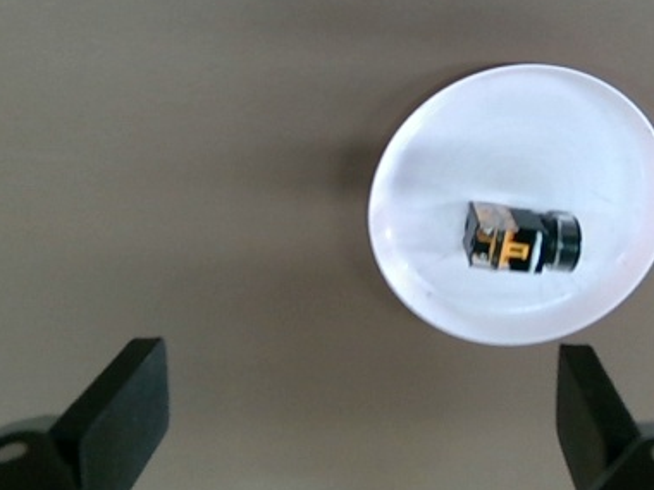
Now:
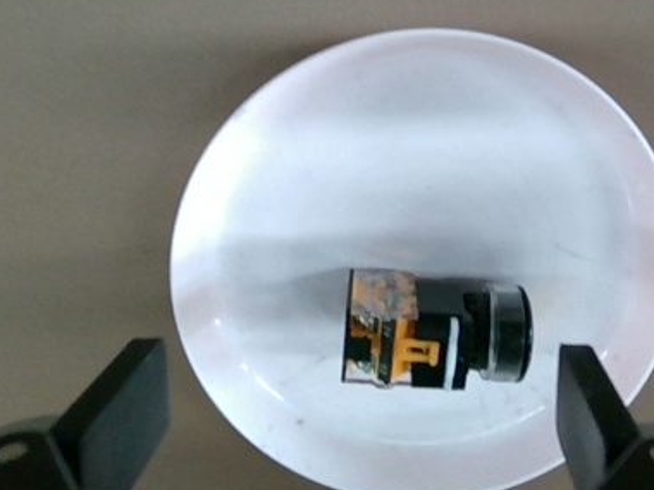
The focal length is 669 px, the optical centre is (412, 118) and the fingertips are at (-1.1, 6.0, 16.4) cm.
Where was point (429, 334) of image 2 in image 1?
[523, 240]
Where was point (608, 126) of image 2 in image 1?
[634, 124]
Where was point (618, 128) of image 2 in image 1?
[640, 126]
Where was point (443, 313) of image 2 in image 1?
[532, 229]
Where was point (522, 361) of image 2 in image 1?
[574, 260]
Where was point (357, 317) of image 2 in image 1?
[482, 229]
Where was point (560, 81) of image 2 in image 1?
[606, 95]
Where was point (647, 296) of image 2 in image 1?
[648, 228]
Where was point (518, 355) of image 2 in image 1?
[572, 256]
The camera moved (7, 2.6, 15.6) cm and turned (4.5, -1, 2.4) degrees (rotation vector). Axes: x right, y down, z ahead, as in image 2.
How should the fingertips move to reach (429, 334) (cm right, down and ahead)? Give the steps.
Match in image 1: (523, 240)
Lens distortion: small
Corrected for the turn = (523, 240) rotated by (-4.5, 1, -2.4) degrees = (543, 291)
Parallax in x = 543 - 429 = 114 px
Pixels from centre = 543 - 412 = 131 px
Depth = (focal length × move right - pixels from centre × move ahead) / parallax = (669 × 7 - 131 × 15.6) / 114 = (4683 - 2043.6) / 114 = 2639.4 / 114 = 23.2 cm
Right of the camera = (x - centre x) × depth / focal length = (429 - 412) × 23.2 / 669 = 0.6 cm
Down from the camera = (y - centre y) × depth / focal length = (334 - 118) × 23.2 / 669 = 7.5 cm
Offset = (right, down, depth) - fingertips = (0.6, 7.5, 23.2) - (-1.1, 6.0, 16.4) = (1.7, 1.5, 6.8) cm
Between the fingers? no
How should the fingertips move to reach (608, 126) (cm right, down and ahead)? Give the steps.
Match in image 1: (634, 124)
Lens distortion: small
Corrected for the turn = (634, 124) rotated by (-4.5, 1, -2.4) degrees = (649, 167)
Parallax in x = 649 - 608 = 41 px
Pixels from centre = 649 - 412 = 237 px
Depth = (focal length × move right - pixels from centre × move ahead) / parallax = (669 × 7 - 237 × 15.6) / 41 = (4683 - 3697.2) / 41 = 985.8 / 41 = 24.0 cm
Right of the camera = (x - centre x) × depth / focal length = (608 - 412) × 24.0 / 669 = 7.0 cm
Down from the camera = (y - centre y) × depth / focal length = (126 - 118) × 24.0 / 669 = 0.3 cm
Offset = (right, down, depth) - fingertips = (7.0, 0.3, 24.0) - (-1.1, 6.0, 16.4) = (8.1, -5.7, 7.6) cm
Between the fingers? no
